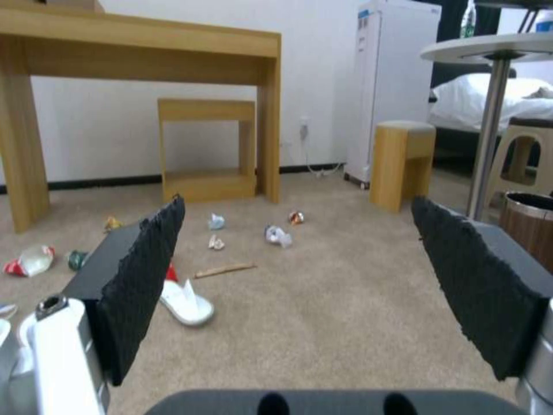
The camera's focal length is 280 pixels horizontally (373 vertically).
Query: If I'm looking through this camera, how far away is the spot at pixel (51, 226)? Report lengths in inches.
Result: 54 in.
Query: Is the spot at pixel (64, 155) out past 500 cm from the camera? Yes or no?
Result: No.
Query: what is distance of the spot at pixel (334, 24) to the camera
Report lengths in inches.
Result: 91 in.
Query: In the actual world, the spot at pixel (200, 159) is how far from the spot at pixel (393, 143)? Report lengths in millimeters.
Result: 1387 mm.
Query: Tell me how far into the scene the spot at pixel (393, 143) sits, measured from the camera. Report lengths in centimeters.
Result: 168 cm.
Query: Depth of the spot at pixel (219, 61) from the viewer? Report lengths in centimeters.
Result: 178 cm.
